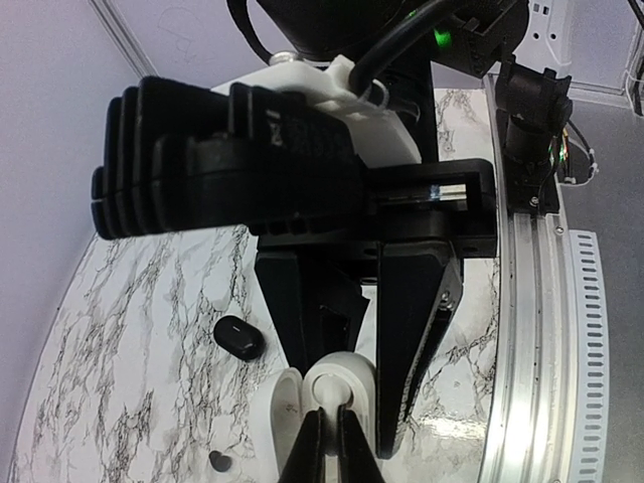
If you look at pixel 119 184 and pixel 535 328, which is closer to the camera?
pixel 119 184

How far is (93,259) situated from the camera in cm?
54.0

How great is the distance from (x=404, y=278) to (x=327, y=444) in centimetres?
5.6

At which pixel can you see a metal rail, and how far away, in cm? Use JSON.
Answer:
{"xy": [543, 332], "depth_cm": 28.9}

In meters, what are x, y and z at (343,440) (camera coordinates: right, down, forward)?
(0.004, 0.046, 0.073)

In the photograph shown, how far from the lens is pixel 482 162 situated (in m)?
0.099

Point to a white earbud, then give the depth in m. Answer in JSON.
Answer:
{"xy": [331, 390], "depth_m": 0.102}

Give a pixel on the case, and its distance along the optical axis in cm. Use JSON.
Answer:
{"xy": [347, 377], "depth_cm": 10.0}

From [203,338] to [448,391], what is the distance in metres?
0.286

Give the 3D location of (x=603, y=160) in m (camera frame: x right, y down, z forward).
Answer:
(0.391, -0.125, 0.362)

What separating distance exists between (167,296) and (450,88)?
0.560 meters

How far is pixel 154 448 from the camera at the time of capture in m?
0.326

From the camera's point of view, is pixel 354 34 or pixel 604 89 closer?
pixel 354 34

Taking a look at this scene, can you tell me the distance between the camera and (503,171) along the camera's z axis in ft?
1.300

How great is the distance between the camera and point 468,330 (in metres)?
0.312

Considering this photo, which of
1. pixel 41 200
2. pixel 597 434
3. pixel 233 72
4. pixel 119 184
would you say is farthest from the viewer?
pixel 233 72

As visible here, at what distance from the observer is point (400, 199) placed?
0.108 metres

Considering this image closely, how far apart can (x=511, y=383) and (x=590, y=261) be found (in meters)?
0.171

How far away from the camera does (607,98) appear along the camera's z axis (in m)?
0.415

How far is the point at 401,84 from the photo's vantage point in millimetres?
129
